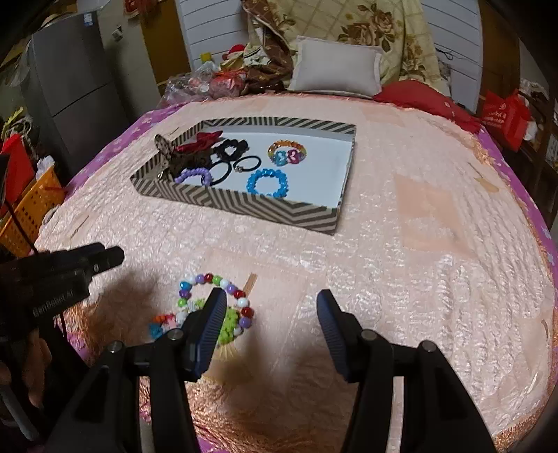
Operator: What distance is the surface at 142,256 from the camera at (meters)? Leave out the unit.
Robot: 0.23
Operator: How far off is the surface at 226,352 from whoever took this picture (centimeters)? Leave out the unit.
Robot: 15
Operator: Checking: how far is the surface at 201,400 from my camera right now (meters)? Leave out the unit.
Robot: 0.13
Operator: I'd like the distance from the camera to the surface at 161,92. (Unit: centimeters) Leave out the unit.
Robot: 115
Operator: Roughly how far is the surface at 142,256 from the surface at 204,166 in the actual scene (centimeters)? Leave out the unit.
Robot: 18
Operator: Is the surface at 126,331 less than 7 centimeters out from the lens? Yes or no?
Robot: No.
